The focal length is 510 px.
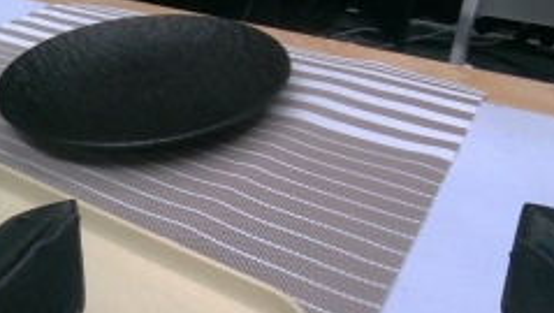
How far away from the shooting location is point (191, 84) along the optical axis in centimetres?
37.2

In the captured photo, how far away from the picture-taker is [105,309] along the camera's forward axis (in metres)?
0.21

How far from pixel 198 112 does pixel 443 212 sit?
6.55 inches

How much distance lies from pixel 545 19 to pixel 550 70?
0.34 meters

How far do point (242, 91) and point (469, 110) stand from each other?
159 millimetres

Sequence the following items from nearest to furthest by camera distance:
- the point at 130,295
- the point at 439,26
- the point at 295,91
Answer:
the point at 130,295 → the point at 295,91 → the point at 439,26

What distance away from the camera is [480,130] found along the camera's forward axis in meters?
0.34

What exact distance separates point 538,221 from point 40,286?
7.7cm

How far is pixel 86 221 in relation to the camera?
9.86 inches

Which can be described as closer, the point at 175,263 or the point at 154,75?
the point at 175,263

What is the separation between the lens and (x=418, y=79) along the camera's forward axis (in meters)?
0.41

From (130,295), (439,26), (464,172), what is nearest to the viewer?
(130,295)

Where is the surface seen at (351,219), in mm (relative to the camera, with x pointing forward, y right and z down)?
(267, 39, 33)

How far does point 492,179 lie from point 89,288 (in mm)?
228

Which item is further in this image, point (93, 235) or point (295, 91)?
point (295, 91)

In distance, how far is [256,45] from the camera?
0.41m

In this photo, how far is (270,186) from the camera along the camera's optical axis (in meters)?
0.29

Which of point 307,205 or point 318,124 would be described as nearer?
point 307,205

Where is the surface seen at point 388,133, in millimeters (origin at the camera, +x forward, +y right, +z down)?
(338, 72, -14)

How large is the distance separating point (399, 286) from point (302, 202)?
0.07 metres

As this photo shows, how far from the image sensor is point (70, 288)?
0.08 m

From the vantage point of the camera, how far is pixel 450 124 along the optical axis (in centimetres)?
34.8

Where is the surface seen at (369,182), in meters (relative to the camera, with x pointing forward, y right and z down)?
(0.294, 0.053, 0.015)
